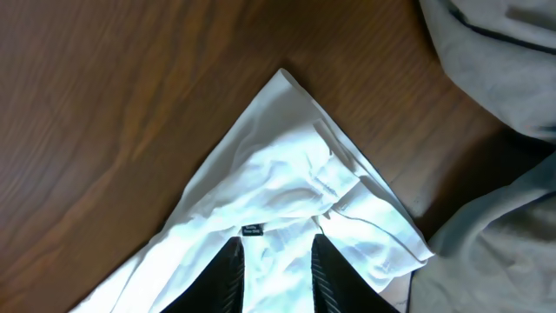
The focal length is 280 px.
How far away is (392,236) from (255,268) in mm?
110

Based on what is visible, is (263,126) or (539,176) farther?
(263,126)

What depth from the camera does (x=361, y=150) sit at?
19.5 centimetres

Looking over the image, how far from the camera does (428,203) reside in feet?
0.628

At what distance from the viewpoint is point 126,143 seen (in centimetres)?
24.7

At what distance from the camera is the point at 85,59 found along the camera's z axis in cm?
24.0

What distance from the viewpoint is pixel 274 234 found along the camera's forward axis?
0.724 ft

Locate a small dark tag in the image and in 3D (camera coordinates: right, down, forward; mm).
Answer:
[252,230], at (-18, 60, 223)

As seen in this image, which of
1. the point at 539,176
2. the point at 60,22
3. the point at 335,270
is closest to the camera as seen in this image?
the point at 335,270

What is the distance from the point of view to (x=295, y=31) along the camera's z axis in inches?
7.49

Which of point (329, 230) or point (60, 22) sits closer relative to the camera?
point (329, 230)

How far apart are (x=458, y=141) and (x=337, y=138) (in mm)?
76

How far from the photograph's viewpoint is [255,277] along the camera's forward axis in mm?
233

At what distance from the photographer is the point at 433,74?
17.4 cm

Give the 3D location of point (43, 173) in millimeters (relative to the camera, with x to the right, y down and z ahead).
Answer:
(-234, 18, 282)

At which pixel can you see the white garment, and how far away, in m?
[287,188], 0.200 m

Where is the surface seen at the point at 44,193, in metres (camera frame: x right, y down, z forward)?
(-0.238, 0.039, 0.288)

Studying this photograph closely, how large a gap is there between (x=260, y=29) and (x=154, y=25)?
87 mm

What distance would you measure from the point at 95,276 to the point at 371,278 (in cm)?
27.8
